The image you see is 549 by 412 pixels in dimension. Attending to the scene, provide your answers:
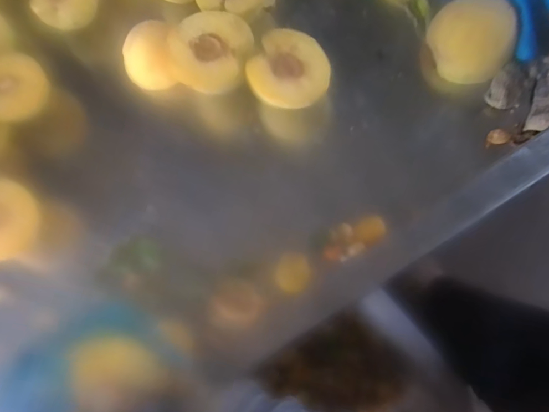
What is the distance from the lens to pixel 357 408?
21.56 inches

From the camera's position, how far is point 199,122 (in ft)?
1.237

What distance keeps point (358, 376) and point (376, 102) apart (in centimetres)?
41.1

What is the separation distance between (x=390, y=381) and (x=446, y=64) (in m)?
0.427

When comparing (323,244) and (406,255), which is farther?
(323,244)

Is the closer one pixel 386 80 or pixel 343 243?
pixel 343 243

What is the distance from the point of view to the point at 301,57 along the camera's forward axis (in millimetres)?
333

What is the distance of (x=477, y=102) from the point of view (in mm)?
339

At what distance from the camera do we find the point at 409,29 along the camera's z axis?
366 mm

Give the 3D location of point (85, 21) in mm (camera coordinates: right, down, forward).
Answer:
(-193, -188, 412)

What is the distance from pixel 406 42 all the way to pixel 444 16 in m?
0.040

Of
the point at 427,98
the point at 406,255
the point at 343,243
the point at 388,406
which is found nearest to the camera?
the point at 406,255

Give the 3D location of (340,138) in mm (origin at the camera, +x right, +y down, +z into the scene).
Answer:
(59, -59, 344)

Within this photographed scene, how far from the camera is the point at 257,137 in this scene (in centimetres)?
35.6

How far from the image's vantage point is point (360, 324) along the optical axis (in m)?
0.591

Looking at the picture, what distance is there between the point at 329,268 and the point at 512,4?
26.1 centimetres

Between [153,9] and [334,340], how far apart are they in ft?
1.653

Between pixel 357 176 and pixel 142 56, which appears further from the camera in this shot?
pixel 142 56

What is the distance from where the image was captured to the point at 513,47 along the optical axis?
0.323 metres

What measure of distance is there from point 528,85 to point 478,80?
4.1 cm

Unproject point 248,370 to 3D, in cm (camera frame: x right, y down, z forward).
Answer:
(-1.7, 10.7, 24.6)

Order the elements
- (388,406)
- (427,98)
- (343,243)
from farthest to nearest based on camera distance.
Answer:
1. (388,406)
2. (427,98)
3. (343,243)

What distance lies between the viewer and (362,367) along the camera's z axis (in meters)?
0.566
